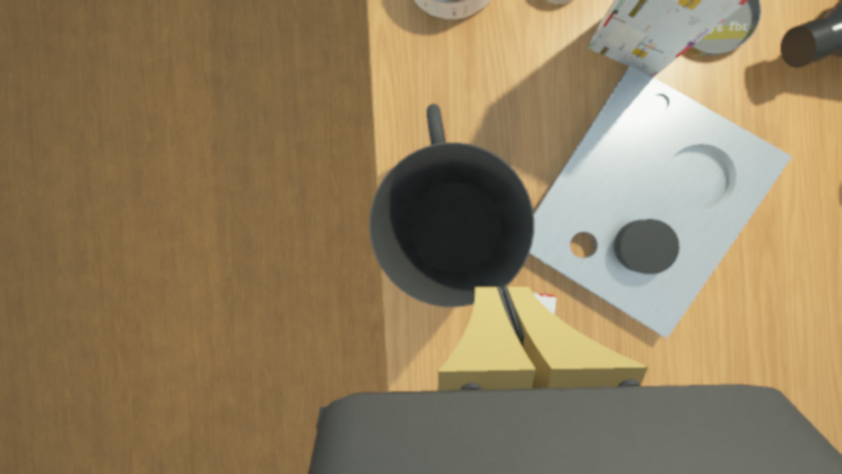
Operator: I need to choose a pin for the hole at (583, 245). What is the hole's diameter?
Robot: 2.3 cm
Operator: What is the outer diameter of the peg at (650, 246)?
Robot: 4.4 cm
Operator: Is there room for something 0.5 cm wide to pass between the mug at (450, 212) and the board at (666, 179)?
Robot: yep
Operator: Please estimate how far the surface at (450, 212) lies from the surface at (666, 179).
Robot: 18.2 cm
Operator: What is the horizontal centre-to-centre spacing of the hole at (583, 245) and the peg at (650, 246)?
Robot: 4.6 cm
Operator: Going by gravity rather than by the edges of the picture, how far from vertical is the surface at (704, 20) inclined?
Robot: 0°
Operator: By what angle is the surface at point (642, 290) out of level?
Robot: 0°
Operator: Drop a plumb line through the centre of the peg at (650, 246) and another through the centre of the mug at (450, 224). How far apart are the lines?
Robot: 15.4 cm
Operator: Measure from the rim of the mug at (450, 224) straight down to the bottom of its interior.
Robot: 11.8 cm
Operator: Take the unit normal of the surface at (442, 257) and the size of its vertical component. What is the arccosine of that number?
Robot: 0°
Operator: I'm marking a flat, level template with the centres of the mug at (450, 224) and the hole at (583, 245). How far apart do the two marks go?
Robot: 10.8 cm
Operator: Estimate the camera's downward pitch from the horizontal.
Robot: 84°
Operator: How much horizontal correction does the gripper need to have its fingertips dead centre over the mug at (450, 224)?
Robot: 3.5 cm
